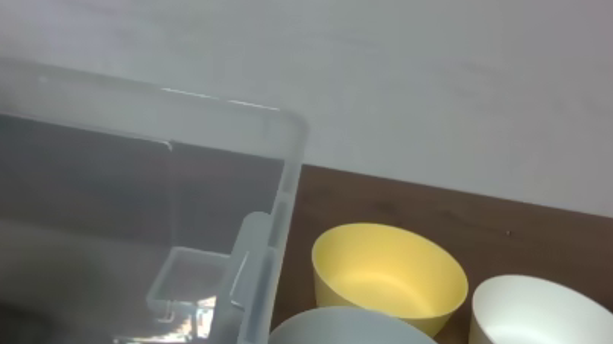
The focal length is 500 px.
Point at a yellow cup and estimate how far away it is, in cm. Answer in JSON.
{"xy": [387, 273], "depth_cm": 42.1}
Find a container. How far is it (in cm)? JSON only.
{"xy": [134, 174], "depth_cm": 36.3}
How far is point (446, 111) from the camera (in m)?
0.562
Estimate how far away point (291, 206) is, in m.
0.254
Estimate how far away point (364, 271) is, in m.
0.421
